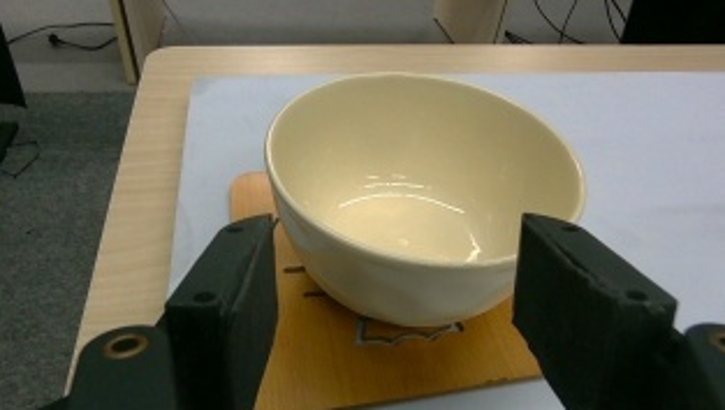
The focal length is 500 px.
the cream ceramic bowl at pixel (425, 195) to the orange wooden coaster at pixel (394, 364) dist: 0.088 meters.
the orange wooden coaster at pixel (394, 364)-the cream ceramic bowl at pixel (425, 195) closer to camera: The orange wooden coaster.
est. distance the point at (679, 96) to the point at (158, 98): 0.408 meters.
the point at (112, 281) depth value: 0.242 meters.
